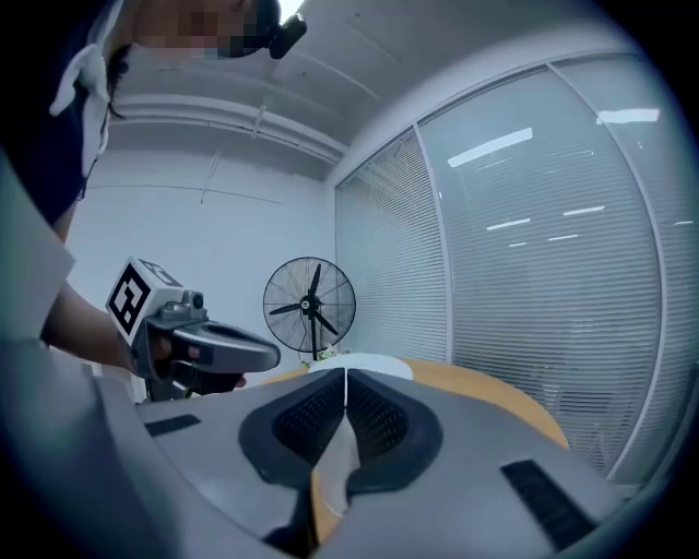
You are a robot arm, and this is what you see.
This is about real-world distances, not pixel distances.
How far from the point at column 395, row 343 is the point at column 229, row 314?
1335mm
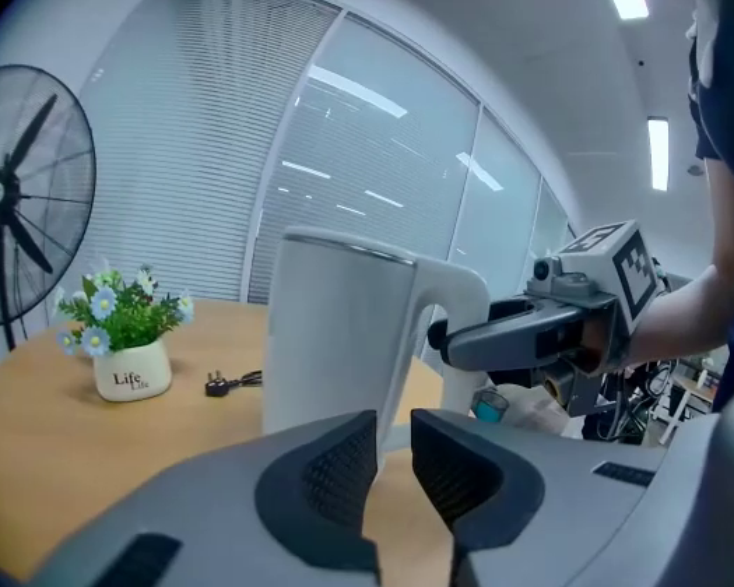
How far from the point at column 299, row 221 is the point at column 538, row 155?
2323mm
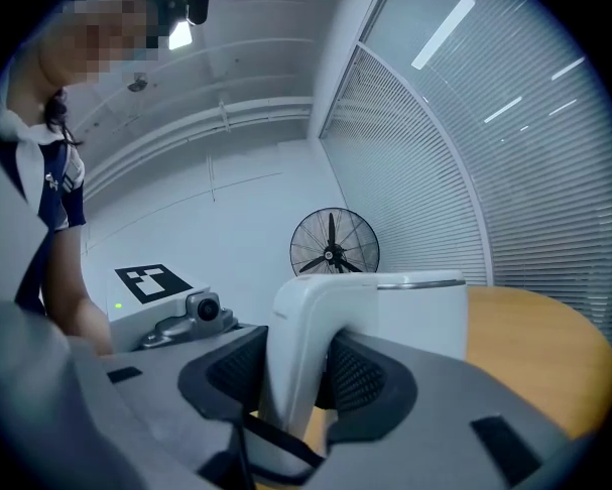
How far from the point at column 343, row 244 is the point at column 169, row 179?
2180mm
